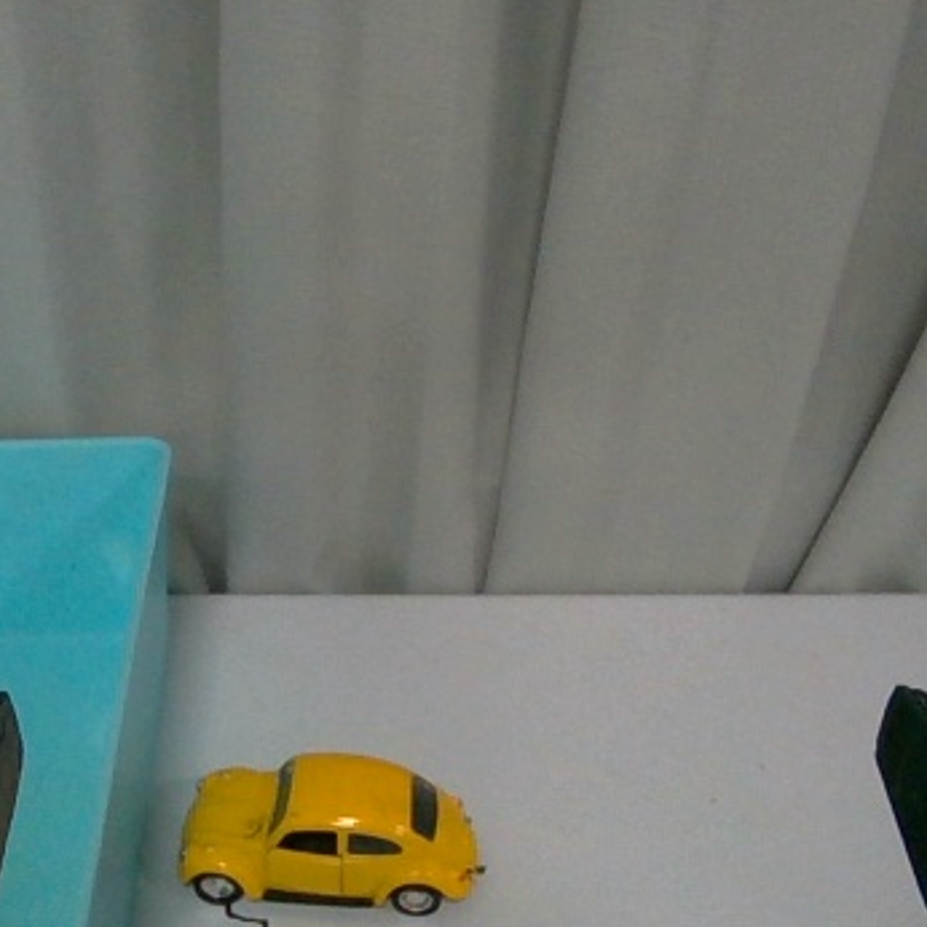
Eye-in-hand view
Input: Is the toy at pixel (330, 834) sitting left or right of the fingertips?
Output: Left
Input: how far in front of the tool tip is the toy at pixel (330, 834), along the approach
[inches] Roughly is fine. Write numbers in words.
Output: Seven inches
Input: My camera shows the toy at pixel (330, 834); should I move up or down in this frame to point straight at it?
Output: Down
